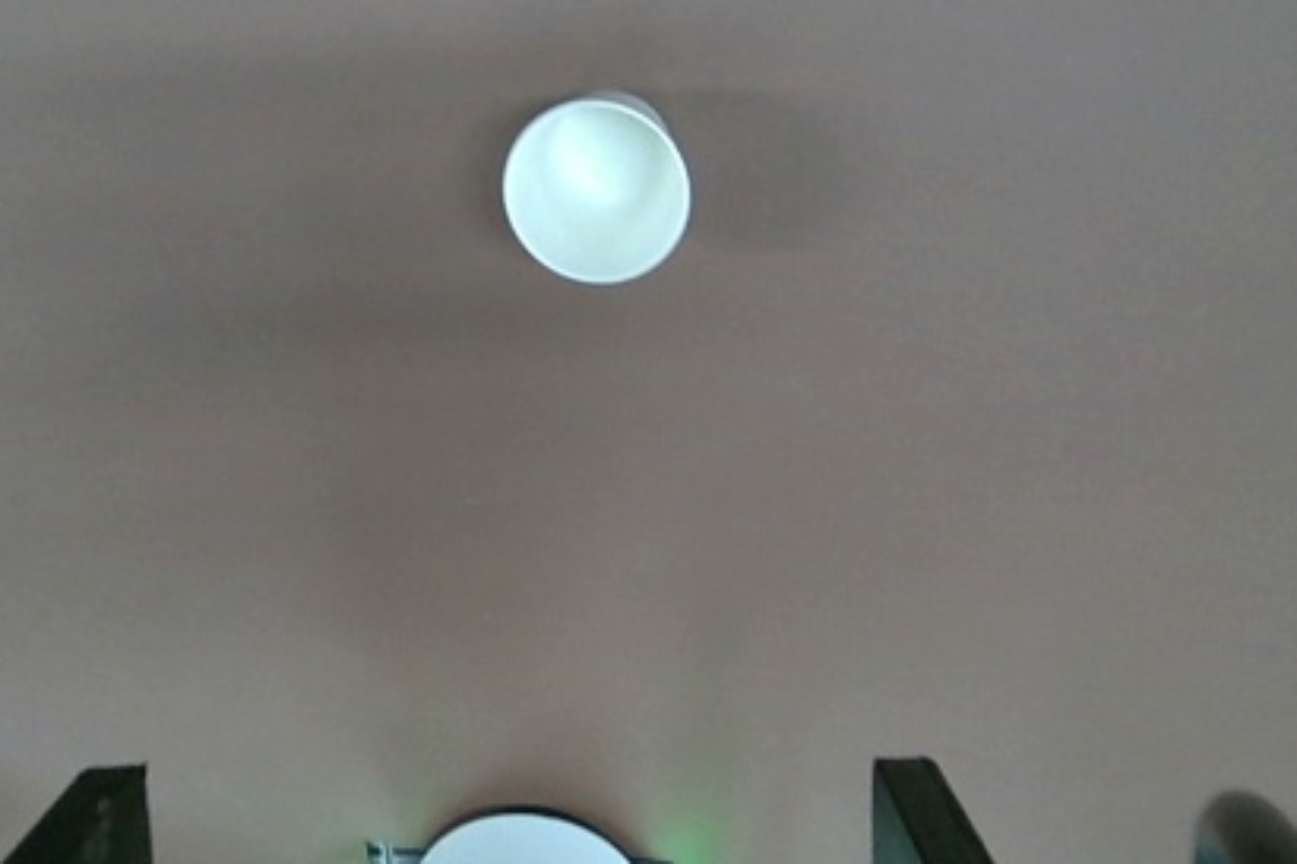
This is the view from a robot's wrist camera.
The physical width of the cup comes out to 0.08 meters.
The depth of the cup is 0.53 meters.
